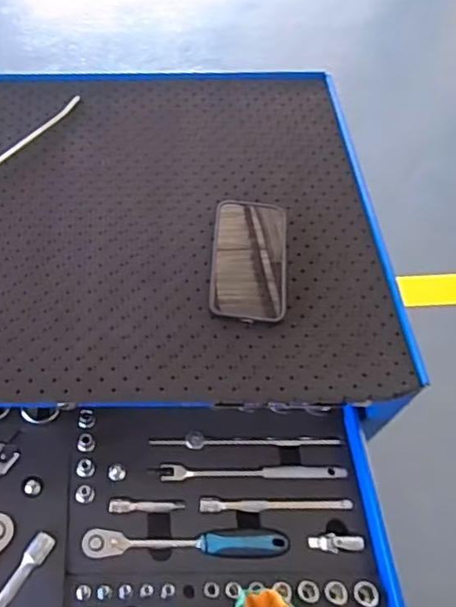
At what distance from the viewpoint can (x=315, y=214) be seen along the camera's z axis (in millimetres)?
717

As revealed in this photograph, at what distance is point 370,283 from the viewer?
2.220ft

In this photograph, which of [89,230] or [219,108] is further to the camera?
[219,108]

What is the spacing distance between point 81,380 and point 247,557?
226mm

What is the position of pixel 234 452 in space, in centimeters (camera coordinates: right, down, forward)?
(0.1, 15.2, 63.8)

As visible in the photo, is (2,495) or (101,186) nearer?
(2,495)

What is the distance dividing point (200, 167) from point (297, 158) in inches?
4.71

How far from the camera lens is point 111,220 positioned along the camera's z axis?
26.30 inches

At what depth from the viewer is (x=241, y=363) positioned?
59.7 centimetres

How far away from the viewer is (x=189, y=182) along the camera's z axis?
2.357 ft

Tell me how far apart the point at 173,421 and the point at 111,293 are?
0.490ft

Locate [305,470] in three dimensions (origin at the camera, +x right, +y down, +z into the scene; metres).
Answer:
(0.072, 0.168, 0.644)

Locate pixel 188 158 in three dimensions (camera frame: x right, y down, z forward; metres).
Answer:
(-0.052, -0.178, 0.739)

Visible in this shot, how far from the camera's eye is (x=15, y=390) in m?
0.541

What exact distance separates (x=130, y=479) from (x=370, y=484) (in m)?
0.232

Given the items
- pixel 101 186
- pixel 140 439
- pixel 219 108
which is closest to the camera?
pixel 140 439

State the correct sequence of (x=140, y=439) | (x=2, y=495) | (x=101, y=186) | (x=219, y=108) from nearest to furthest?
(x=2, y=495), (x=140, y=439), (x=101, y=186), (x=219, y=108)

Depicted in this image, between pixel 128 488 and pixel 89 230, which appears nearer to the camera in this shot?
pixel 128 488

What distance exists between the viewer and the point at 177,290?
2.065 ft

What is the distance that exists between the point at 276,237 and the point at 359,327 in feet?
0.411

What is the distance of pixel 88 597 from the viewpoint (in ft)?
1.758

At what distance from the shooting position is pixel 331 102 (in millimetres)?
838

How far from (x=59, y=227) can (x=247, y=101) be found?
32.3cm
